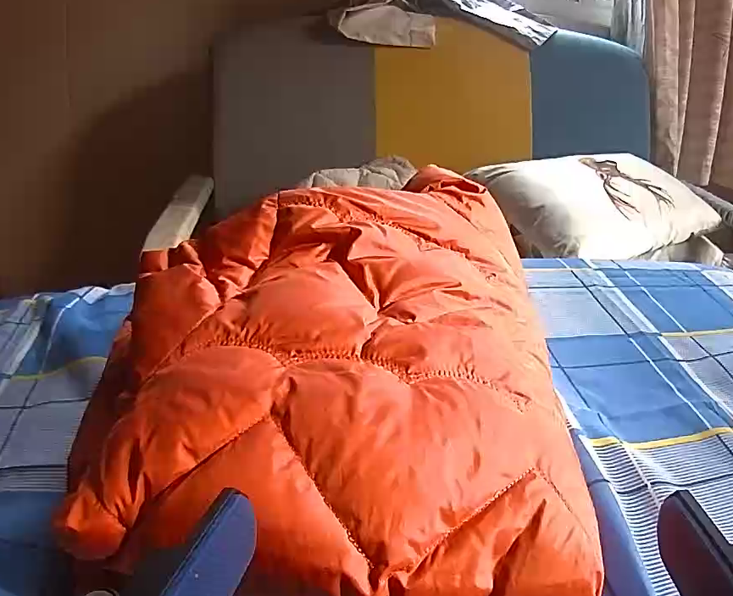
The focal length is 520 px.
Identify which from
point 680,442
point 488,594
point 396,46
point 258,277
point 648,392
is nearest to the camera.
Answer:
point 488,594

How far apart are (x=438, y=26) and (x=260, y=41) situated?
416 millimetres

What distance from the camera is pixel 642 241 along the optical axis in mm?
883

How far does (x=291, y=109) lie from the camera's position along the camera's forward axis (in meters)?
1.13

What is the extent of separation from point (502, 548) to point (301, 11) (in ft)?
4.65

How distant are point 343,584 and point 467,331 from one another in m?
0.12

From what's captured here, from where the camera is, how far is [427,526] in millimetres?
156

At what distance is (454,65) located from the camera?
1142mm

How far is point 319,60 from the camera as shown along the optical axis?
1.11 meters

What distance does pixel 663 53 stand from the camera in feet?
3.88

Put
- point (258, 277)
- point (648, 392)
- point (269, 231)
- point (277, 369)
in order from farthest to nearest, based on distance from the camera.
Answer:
point (648, 392) > point (269, 231) > point (258, 277) > point (277, 369)

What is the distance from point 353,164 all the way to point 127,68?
2.540 feet

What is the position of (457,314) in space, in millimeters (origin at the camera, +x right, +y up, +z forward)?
(40, -7, 232)

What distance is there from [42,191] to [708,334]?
1.73 metres

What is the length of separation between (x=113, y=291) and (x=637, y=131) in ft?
4.25

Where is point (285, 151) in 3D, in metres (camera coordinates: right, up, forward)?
(-0.190, 0.330, 1.144)

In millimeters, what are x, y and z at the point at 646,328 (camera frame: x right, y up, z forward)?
(291, -28, 492)

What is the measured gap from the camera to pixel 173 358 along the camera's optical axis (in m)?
0.21

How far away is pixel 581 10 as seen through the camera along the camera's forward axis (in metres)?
1.34

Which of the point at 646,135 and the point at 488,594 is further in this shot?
the point at 646,135

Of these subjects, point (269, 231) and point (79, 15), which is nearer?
point (269, 231)

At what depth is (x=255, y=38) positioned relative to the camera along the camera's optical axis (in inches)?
42.99
